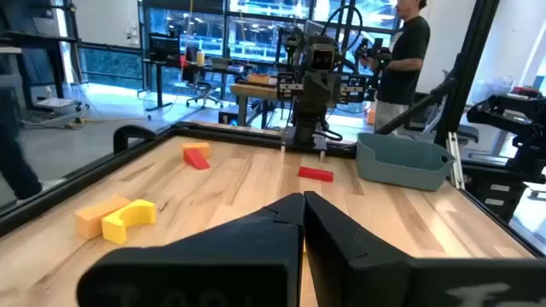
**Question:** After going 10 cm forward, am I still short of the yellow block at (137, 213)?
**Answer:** yes

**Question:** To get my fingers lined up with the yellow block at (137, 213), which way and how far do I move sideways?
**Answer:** 20.4 cm left to line up with the yellow block at (137, 213).

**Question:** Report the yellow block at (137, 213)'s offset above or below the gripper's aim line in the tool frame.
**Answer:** Approximately 15.1 cm down.

